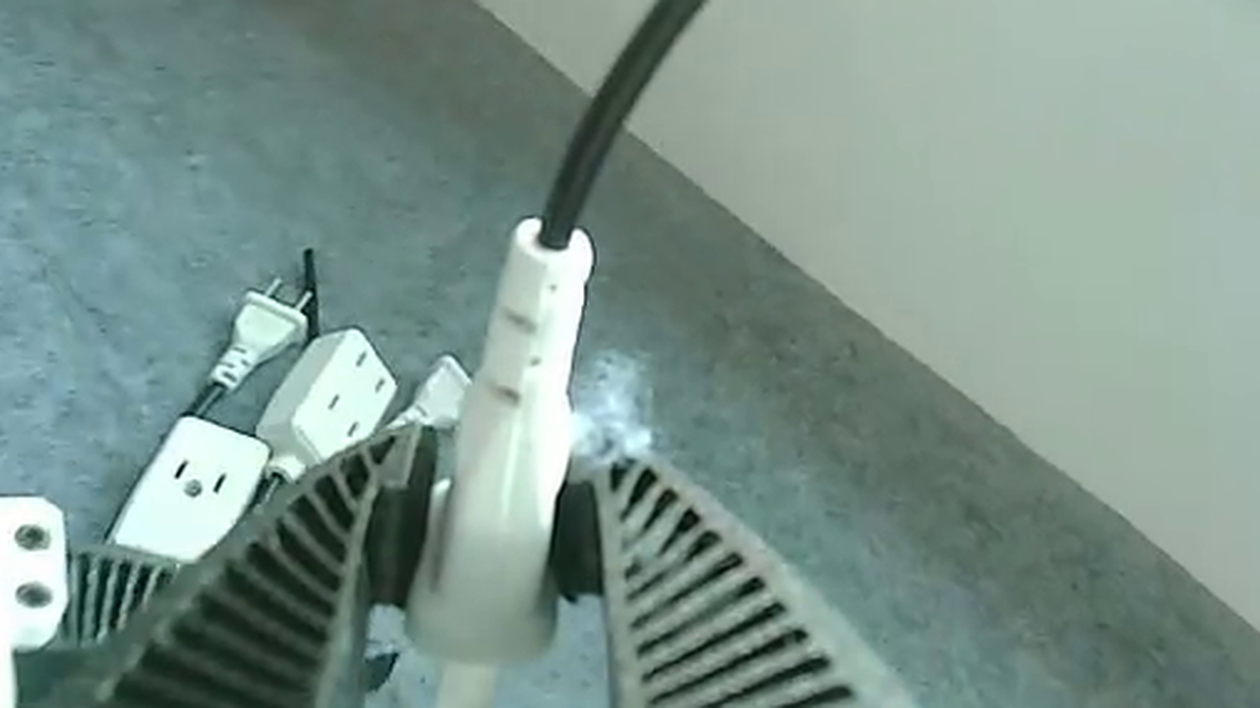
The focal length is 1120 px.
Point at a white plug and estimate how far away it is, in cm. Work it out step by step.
Pixel: (331, 401)
Opposite edges: (268, 441), (379, 361)
Size in the image = √((379 − 268)² + (441 − 361)²) = 137 px
Real size ≈ 4.5 cm
Depth = focal length × real size / size in the image = 1120 × 4.5 / 137 = 36.8 cm
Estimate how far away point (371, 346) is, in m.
0.406
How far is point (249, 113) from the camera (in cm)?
48.0
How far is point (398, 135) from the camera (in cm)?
50.4
